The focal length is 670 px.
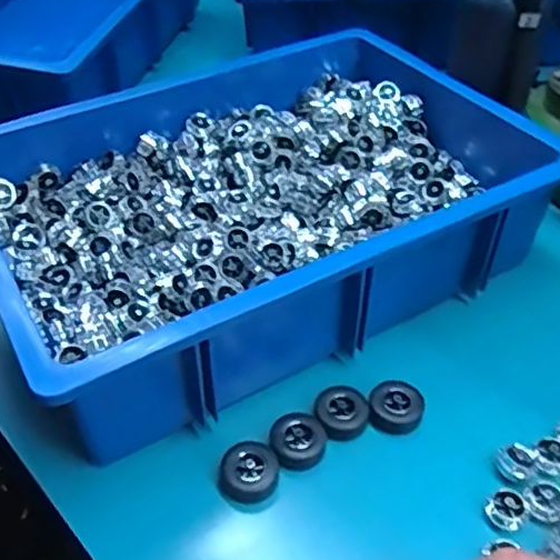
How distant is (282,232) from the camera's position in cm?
59.6

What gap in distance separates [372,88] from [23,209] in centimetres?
37.3

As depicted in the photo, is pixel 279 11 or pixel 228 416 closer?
pixel 228 416

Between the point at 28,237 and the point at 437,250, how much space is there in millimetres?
344

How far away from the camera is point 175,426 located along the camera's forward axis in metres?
0.472

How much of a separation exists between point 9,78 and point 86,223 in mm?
257

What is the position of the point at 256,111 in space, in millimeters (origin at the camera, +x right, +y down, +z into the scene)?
(-24, -170, 674)

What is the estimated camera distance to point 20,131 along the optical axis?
1.991 ft

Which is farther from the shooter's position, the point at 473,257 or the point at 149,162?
the point at 149,162

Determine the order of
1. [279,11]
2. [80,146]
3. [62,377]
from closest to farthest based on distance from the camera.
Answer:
[62,377] → [80,146] → [279,11]

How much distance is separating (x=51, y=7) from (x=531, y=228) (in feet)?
3.010

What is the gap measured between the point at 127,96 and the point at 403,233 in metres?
0.330

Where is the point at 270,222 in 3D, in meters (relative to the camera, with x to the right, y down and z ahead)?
(-0.008, -0.051, 0.601)

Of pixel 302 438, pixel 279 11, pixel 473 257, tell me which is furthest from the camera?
pixel 279 11

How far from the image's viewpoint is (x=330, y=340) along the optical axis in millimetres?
516

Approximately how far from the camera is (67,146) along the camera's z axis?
631 mm

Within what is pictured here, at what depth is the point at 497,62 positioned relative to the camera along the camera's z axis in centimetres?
61.7

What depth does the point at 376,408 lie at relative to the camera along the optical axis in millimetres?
482

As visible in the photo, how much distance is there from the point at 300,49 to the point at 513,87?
0.236m

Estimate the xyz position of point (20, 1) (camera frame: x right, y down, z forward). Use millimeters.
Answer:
(-426, -457, 1087)

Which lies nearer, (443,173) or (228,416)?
(228,416)

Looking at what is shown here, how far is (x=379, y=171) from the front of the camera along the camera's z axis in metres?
0.642

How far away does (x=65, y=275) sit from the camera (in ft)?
1.882
